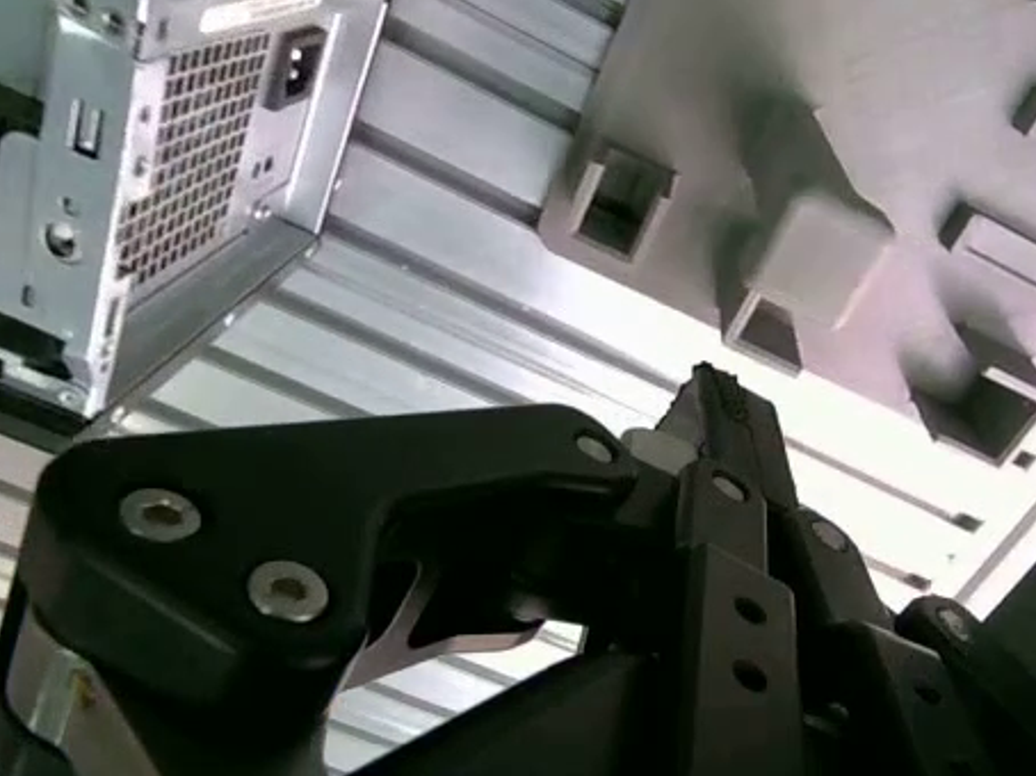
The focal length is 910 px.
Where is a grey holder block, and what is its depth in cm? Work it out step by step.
Pixel: (989, 421)
Opposite edges: (952, 441), (1016, 353)
Size in the image = √((1016 - 952)² + (441 - 353)²) = 109 px
Actual size ≈ 4.2 cm
Depth = focal length × actual size / size in the image = 910 × 4.2 / 109 = 35.1 cm
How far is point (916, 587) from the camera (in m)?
0.447
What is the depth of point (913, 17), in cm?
30.7
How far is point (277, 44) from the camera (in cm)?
27.5
